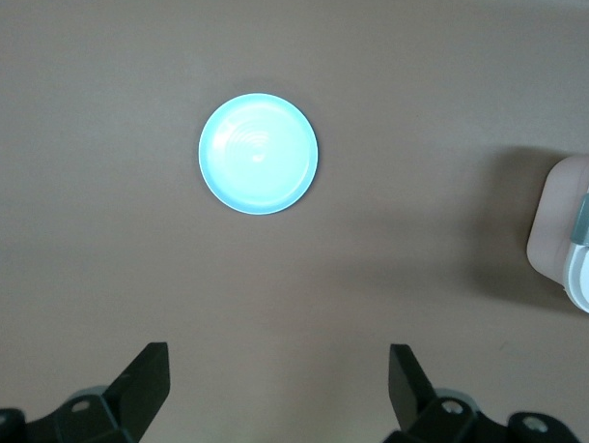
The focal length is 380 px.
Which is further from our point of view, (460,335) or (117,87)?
(460,335)

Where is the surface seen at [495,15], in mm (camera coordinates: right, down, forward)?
(309, -315, 564)

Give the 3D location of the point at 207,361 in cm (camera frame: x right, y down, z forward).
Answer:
(-15.3, 24.5, 65.6)

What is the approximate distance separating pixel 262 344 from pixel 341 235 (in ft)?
0.770

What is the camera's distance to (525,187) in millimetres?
600

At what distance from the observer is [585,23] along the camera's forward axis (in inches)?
22.15

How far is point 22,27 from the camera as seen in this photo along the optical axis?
584 millimetres

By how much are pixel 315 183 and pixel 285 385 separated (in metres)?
0.359

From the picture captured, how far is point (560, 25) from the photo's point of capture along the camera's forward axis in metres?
0.564

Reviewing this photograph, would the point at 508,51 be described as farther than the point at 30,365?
No

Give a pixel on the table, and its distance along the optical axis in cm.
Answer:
(280, 384), 65.9 cm

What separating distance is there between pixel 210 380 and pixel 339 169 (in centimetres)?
43.1

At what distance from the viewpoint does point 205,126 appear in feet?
1.908

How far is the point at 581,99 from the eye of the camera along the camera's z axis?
1.897ft

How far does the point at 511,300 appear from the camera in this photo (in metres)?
0.628

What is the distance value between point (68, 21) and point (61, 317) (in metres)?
0.482

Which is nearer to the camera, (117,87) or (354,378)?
(117,87)

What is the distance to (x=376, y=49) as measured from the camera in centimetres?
57.5
